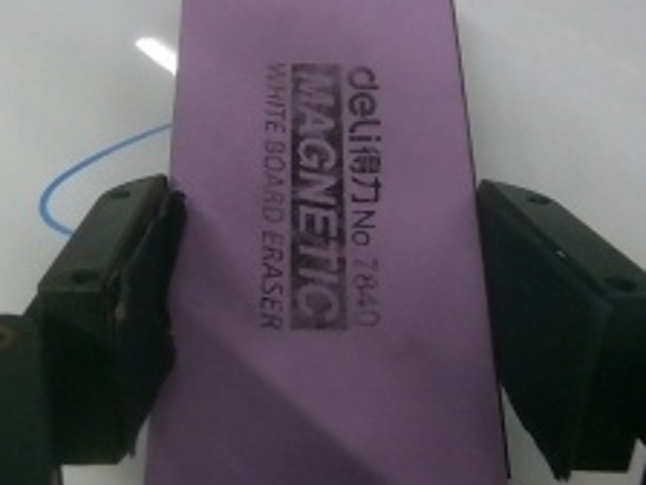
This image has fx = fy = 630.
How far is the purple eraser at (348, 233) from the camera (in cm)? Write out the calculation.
True size ≈ 4.0 cm
Edges: (186, 233), (477, 233)
Apparent size = 477 - 186 = 291 px
Distance from the camera = focal length × true size / apparent size = 630 × 4.0 / 291 = 8.7 cm
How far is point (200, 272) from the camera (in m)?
0.086
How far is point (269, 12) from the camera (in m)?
0.100
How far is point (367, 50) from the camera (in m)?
0.096
